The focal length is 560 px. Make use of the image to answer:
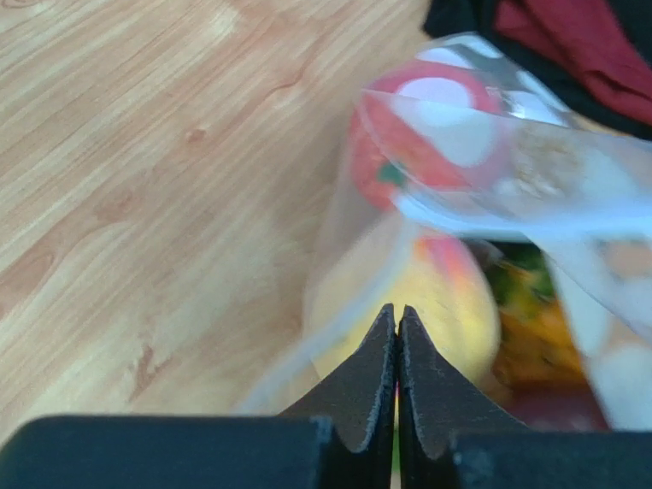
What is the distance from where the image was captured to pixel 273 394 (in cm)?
26.0

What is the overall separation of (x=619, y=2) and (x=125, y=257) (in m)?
0.332

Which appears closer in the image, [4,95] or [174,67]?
[4,95]

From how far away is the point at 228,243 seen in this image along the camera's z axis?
27.0 centimetres

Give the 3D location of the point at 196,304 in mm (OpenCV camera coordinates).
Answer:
(-57, 27, 260)

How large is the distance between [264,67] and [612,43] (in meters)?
0.222

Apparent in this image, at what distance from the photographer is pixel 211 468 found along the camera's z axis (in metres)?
0.033

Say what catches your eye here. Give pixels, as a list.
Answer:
- yellow fruit (430, 309)

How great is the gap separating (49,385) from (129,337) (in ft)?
0.112

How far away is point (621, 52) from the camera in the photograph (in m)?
0.338

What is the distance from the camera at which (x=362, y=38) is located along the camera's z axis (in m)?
0.316

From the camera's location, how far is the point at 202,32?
11.50 inches

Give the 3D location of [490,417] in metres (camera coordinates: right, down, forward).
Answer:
(0.024, 0.026, 0.079)

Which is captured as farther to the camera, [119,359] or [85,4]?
[85,4]

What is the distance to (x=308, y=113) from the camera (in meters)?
0.297

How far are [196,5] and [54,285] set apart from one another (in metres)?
0.154

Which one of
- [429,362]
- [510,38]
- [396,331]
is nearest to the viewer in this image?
[429,362]

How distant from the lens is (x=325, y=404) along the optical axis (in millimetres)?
84
